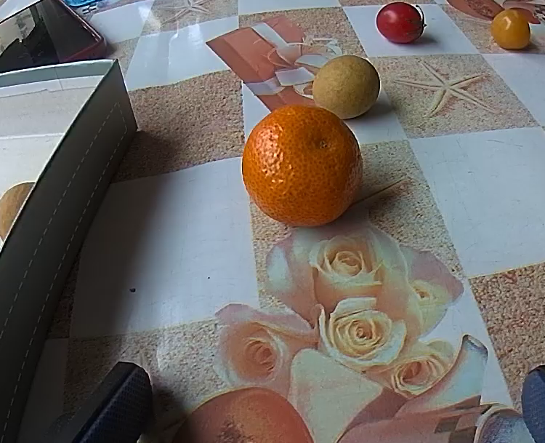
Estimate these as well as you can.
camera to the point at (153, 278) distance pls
14.1 cm.

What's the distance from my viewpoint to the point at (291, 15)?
25.1 cm.

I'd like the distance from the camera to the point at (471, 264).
13.1 cm.

